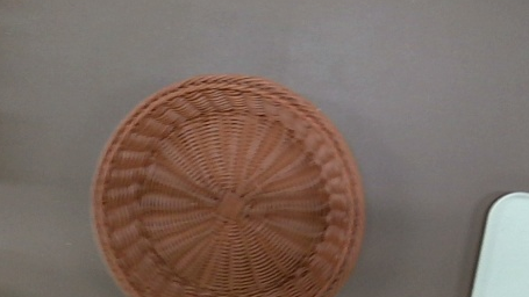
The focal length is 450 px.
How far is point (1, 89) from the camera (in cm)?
52.3
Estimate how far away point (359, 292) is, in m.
0.547
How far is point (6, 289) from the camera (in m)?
0.557
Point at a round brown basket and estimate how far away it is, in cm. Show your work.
Position in the image: (229, 204)
Edge pixels: (93, 208), (363, 208)
Span in the image = 363 - 93 = 270 px
Physical span ≈ 28.9 cm
Distance = focal length × physical span / span in the image = 450 × 28.9 / 270 = 48.2 cm
